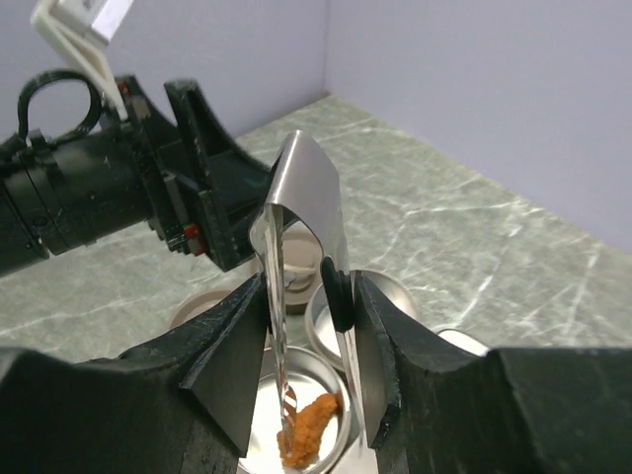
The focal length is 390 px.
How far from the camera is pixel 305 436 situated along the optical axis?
13.12 inches

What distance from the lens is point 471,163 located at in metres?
0.630

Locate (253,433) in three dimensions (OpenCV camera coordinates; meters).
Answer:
(-0.064, 0.180, 0.350)

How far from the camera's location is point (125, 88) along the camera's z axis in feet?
0.757

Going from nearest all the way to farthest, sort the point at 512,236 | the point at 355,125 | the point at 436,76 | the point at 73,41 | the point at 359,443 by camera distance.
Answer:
the point at 73,41
the point at 359,443
the point at 512,236
the point at 436,76
the point at 355,125

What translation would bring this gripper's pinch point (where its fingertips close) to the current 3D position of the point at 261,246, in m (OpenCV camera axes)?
(-0.014, -0.015, -0.026)

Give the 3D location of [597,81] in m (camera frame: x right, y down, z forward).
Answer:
(0.327, -0.182, 0.457)

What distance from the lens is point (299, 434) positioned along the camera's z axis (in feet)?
1.094

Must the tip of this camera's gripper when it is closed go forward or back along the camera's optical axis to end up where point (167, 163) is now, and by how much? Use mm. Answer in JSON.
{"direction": "forward", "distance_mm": 66}

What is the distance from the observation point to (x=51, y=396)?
0.038 metres

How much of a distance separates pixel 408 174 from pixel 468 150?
108 mm

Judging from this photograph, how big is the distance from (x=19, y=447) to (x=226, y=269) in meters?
0.184

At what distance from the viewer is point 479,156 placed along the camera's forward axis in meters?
0.615

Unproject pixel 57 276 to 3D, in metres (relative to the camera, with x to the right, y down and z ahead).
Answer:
(-0.331, 0.051, 0.478)

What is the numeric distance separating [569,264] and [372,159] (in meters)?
0.321

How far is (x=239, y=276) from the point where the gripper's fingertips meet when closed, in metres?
0.346

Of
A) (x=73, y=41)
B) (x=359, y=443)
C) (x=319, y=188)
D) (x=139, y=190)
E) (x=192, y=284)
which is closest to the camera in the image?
(x=319, y=188)

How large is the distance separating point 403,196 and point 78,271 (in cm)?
45.1

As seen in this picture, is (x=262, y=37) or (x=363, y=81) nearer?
(x=262, y=37)

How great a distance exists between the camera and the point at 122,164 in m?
0.208

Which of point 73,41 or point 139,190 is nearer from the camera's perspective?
point 73,41

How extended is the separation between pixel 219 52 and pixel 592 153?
551mm

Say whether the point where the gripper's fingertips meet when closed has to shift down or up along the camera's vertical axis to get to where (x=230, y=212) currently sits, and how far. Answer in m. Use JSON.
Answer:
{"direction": "up", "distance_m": 0.031}

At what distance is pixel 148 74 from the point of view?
21.55 inches

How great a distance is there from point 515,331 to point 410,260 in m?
0.146

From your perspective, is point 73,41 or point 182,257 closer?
point 73,41

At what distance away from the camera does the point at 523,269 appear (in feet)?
1.617
